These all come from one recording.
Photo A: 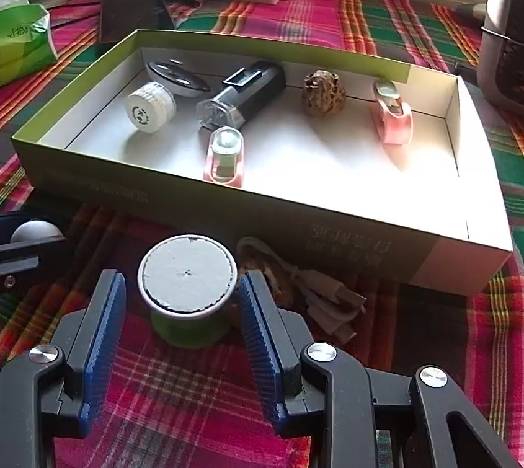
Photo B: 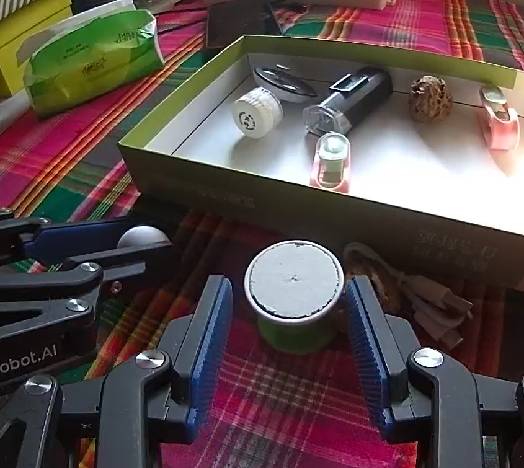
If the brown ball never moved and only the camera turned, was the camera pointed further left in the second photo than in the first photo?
Yes.
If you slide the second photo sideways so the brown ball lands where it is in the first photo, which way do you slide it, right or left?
Left.
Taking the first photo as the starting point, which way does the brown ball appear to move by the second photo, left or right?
Right.
